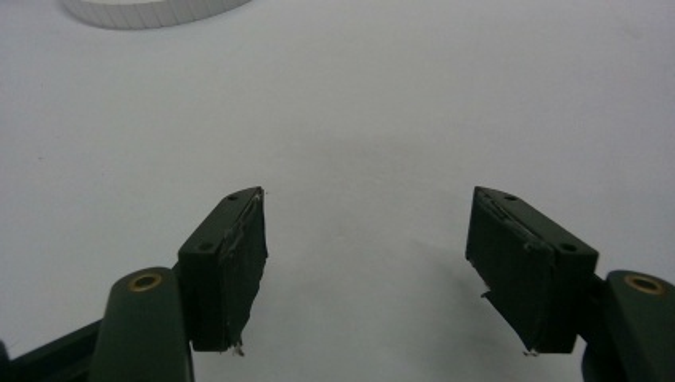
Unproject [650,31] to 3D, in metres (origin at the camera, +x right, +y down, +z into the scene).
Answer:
(0.169, -0.086, 0.186)

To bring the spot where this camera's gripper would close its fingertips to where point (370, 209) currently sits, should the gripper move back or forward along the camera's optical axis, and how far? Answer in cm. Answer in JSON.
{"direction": "forward", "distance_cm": 2.2}

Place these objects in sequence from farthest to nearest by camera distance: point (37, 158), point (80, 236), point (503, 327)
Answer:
point (37, 158) → point (80, 236) → point (503, 327)

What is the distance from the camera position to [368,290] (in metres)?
0.117

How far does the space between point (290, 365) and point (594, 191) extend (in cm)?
13.0

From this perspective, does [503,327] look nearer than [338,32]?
Yes

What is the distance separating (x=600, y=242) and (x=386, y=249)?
77mm

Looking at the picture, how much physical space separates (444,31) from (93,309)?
0.211m

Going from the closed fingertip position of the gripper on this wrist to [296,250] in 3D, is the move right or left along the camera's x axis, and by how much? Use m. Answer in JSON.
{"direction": "left", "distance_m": 0.023}

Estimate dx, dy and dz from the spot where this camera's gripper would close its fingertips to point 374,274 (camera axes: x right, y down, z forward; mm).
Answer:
(4, 23, 8)

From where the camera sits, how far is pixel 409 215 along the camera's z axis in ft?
0.434

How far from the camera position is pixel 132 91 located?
0.181 metres

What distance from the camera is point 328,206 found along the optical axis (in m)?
0.136

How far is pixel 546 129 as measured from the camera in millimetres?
152

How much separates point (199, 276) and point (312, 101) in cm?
12.0

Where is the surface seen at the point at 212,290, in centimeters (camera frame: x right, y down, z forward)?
(-2.4, 1.9, 6.7)

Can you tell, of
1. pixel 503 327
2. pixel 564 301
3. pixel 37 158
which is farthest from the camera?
pixel 37 158

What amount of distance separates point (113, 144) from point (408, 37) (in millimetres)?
162

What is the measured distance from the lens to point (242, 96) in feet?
0.572

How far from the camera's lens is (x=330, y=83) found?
0.176 meters

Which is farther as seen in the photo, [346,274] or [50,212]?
[50,212]

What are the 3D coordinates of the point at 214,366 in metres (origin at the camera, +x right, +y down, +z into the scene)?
(-0.038, 0.055, 0.107)

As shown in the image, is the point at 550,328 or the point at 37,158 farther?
the point at 37,158

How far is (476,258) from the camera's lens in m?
0.096

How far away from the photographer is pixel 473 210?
92 mm

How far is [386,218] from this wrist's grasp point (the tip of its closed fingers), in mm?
22

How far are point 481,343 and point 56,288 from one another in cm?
14.7
